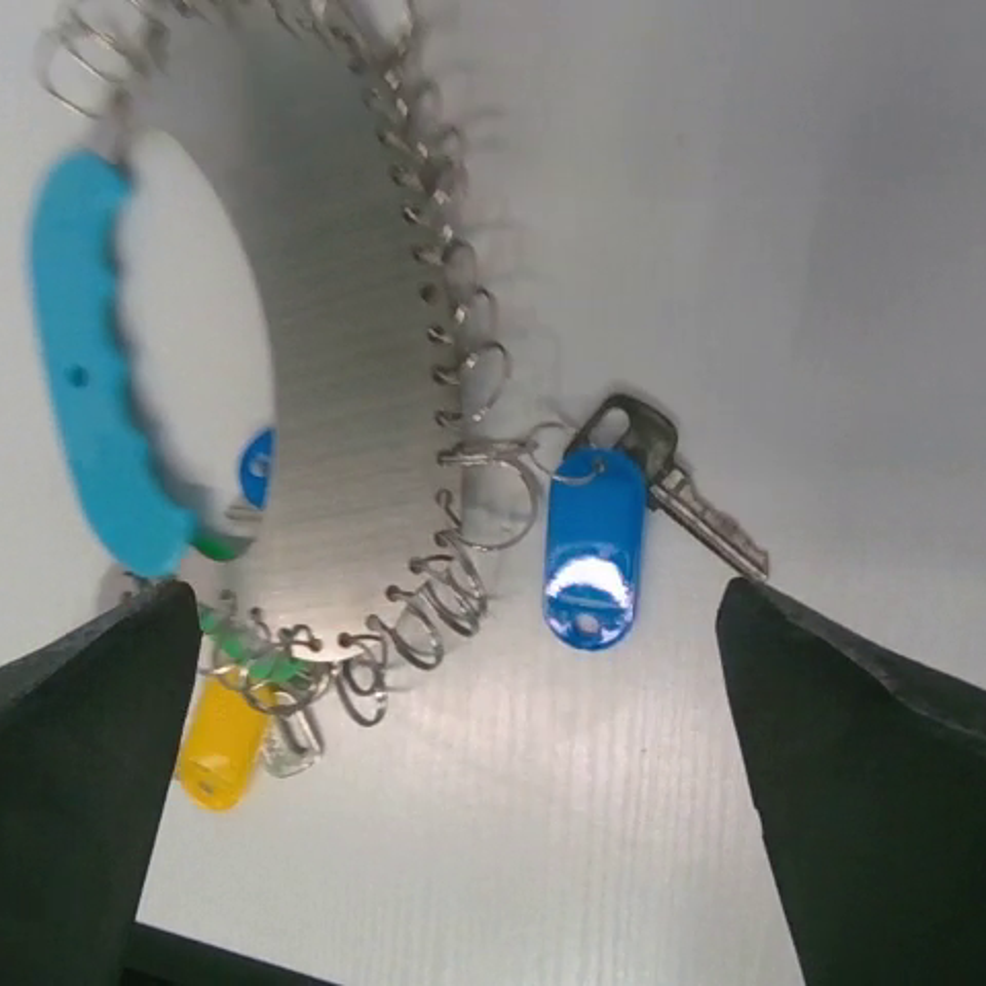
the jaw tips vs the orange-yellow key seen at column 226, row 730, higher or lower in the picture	higher
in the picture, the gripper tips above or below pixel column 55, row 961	above
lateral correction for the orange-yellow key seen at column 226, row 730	66 mm left
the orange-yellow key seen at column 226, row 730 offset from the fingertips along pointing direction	24 mm
